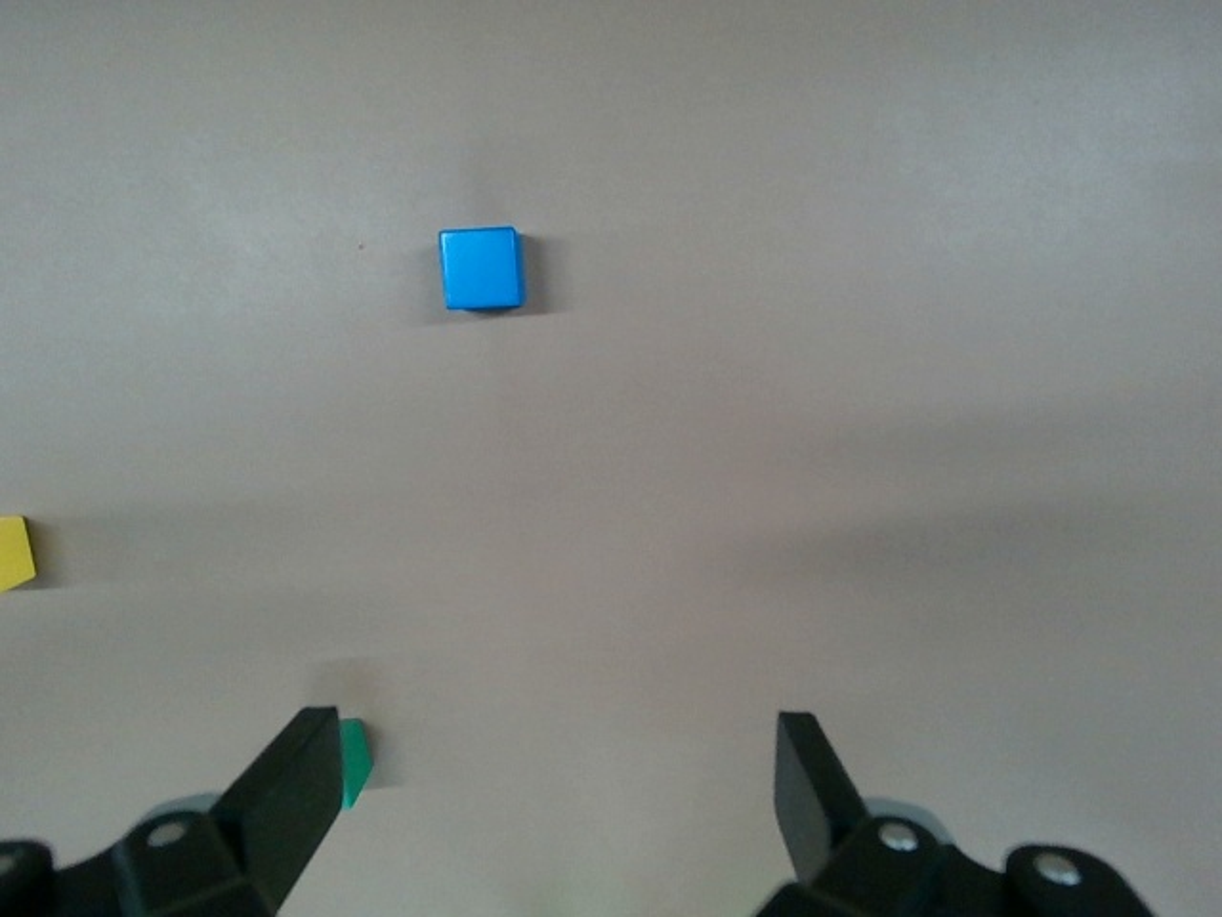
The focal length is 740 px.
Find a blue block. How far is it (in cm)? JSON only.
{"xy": [482, 258], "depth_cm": 47.2}
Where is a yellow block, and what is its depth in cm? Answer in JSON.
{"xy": [14, 535], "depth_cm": 55.1}
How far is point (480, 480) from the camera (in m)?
0.554
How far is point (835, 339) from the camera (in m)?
0.532
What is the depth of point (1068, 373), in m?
0.537
